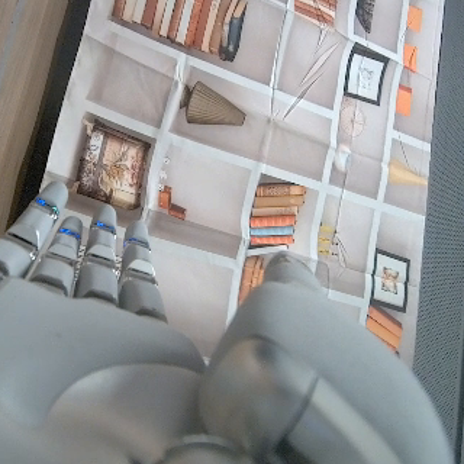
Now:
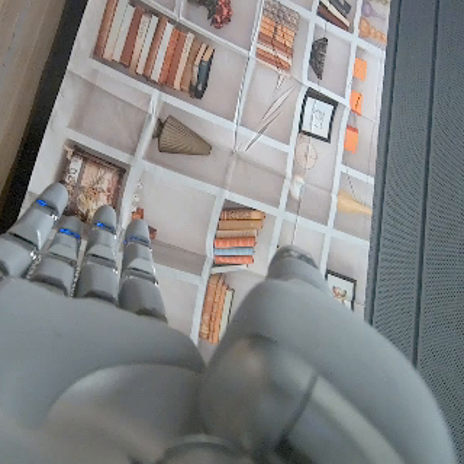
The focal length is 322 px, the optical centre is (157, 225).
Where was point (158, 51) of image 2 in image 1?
[184, 9]
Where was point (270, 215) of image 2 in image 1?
[311, 189]
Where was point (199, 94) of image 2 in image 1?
[230, 57]
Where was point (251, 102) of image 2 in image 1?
[289, 62]
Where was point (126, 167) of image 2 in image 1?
[152, 141]
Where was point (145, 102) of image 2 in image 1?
[171, 67]
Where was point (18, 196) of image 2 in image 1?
[36, 177]
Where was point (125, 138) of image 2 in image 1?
[149, 109]
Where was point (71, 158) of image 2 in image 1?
[92, 134]
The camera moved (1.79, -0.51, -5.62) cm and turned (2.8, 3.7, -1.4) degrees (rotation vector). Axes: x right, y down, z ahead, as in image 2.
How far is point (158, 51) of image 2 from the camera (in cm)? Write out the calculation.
Same point in image 1: (184, 9)
Lens distortion: small, but non-square pixels can throw off triangulation
Estimated depth ~ 70.5 cm
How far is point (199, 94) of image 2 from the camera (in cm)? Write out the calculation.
Same point in image 1: (230, 57)
Lens distortion: small, but non-square pixels can throw off triangulation
Estimated depth ~ 72.9 cm
